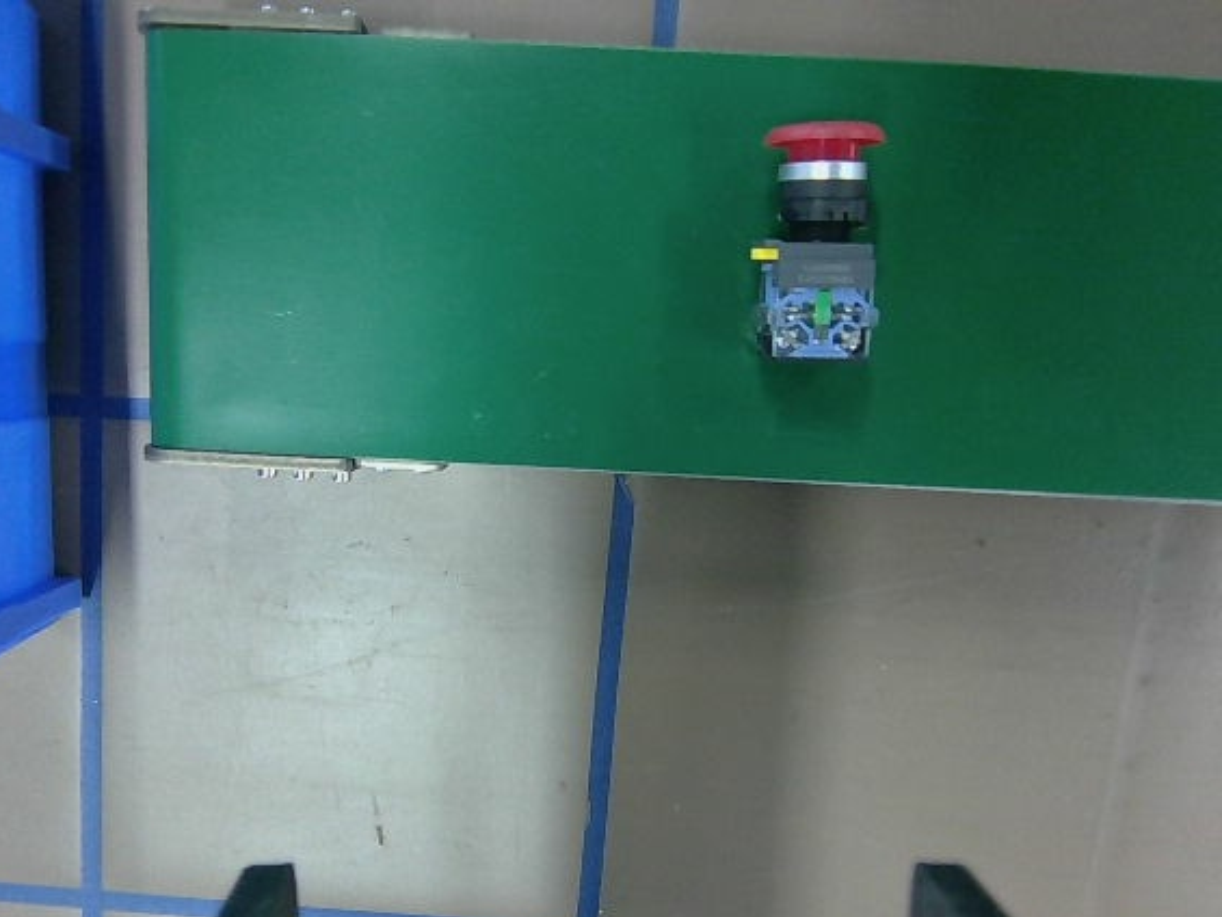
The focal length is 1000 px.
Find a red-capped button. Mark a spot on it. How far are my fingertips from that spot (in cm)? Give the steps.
Where the fingertips would meet: at (613, 882), depth ~ 16.0 cm
Red-capped button: at (812, 141), depth ~ 34.5 cm
Ahead = object depth - fingertip depth = 34.5 - 16.0 = 18.5 cm
Right of the fingertips ~ 8.3 cm
Down from the fingertips ~ -18.9 cm
Straight-line distance = sqrt(ahead**2 + right**2 + down**2) = sqrt(18.5**2 + 8.3**2 + (-18.9)**2) = 27.7 cm
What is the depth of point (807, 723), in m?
0.467
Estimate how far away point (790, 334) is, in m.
0.344
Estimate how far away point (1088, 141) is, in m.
0.358
